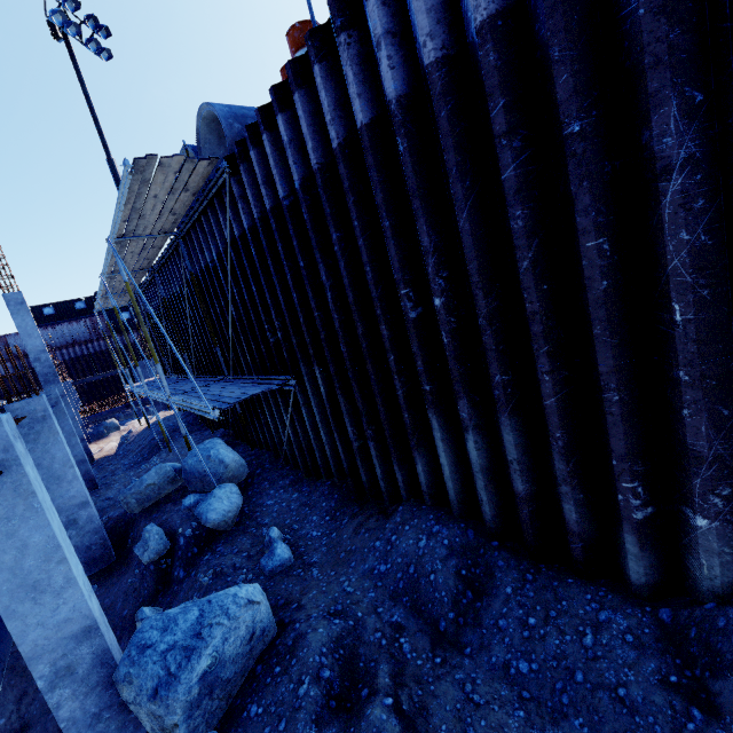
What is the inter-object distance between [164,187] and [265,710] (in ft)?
25.7

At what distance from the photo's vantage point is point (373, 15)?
3.44m

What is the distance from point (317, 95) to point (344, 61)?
0.75 meters

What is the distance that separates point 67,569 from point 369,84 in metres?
6.05

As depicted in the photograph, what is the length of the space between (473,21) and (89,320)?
150 feet

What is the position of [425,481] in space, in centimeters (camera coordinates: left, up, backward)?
(-82, -161, -512)

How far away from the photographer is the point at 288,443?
342 inches

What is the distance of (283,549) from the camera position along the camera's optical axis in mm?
5961

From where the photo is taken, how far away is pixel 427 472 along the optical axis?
5086mm

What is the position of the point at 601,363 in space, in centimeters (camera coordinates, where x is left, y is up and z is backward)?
(-187, 2, -291)

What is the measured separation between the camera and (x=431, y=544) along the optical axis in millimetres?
4629

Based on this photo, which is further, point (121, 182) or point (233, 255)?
point (233, 255)

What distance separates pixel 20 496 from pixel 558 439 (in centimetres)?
531

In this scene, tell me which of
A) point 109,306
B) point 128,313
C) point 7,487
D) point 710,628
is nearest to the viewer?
point 710,628

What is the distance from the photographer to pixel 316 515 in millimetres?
6773

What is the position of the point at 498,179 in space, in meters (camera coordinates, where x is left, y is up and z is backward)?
(-1.13, 1.59, -3.12)

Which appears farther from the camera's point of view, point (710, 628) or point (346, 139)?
point (346, 139)

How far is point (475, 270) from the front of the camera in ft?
11.4

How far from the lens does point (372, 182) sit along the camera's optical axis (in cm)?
410

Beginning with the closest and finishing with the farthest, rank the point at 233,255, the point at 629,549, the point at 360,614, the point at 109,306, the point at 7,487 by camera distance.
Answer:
the point at 629,549 → the point at 7,487 → the point at 360,614 → the point at 233,255 → the point at 109,306

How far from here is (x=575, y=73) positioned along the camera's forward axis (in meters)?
2.48

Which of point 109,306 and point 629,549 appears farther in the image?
point 109,306

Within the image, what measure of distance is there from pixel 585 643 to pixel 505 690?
2.68 feet
